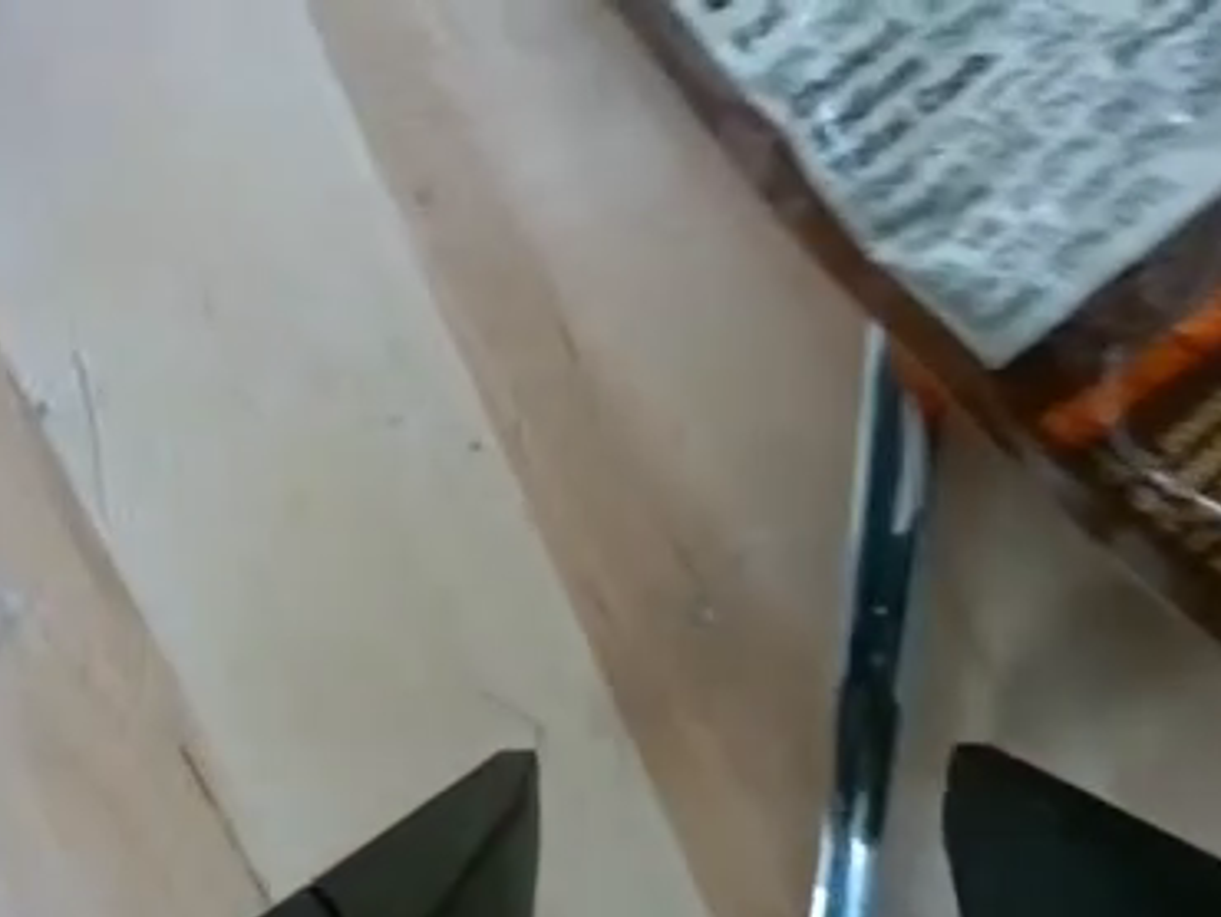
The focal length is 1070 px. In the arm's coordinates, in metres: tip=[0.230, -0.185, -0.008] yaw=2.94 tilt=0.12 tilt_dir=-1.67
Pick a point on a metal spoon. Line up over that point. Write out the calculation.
Metal spoon: at (879, 661)
Where the gripper would land: (742, 760)
Error right in the picture ≈ 0.015 m
Error up in the picture ≈ 0.012 m
Picture right, in the arm's axes = (cos(yaw), sin(yaw)) = (cos(2.94), sin(2.94)) = (-0.980, 0.200)
Picture up, in the arm's axes = (-sin(yaw), cos(yaw)) = (-0.200, -0.980)
Move = error right × picture right + error up × picture up = 0.015 × (-0.980, 0.200) + 0.012 × (-0.200, -0.980) = (-0.017, -0.009) m
Target = tip + move = (0.230, -0.185) + (-0.017, -0.009) = (0.213, -0.194) m
Length of the move = √((-0.017)² + (-0.009)²) = 0.019 m
Lined up before moving (within 0.02 m)? 0.019 < 0.02, so yes
